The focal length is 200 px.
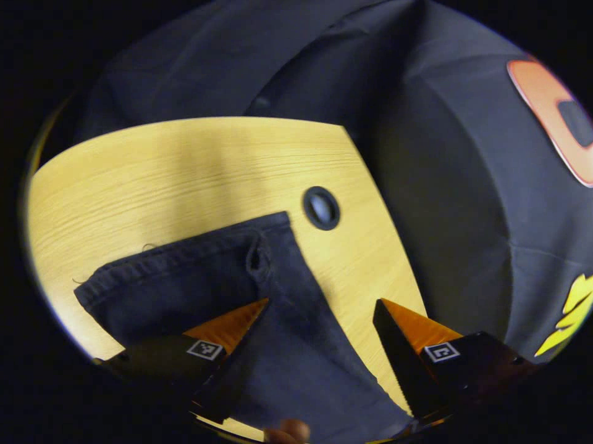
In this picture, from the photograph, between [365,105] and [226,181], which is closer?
[226,181]

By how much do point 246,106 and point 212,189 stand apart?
391 mm

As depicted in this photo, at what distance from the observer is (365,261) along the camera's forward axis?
22.4 centimetres

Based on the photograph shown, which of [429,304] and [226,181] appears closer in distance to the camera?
[226,181]

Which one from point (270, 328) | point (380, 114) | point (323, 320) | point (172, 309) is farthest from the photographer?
point (380, 114)

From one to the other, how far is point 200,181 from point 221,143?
53 mm

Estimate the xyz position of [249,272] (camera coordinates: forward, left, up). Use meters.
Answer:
(0.139, 0.036, -0.042)

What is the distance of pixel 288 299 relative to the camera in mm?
148

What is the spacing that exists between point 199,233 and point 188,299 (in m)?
0.055

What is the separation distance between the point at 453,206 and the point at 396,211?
0.099 meters

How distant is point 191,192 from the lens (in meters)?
0.143

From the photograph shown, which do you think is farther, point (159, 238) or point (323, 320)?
point (323, 320)

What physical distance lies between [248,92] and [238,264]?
45.0 centimetres

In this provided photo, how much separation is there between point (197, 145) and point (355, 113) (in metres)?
0.288

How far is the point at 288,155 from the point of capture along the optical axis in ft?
0.709

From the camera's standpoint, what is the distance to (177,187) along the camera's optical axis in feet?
0.449

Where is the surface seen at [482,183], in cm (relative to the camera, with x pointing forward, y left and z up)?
(17.1, -24.3, 6.2)

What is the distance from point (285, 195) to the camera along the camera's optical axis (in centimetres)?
19.4

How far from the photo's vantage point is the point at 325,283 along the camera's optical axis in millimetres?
179

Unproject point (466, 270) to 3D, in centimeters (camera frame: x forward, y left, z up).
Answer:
(21.7, -26.3, -8.8)

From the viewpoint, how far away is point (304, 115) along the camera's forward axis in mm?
393

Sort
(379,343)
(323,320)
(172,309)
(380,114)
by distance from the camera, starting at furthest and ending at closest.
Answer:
1. (380,114)
2. (379,343)
3. (323,320)
4. (172,309)

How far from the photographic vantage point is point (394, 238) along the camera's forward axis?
28.1 centimetres
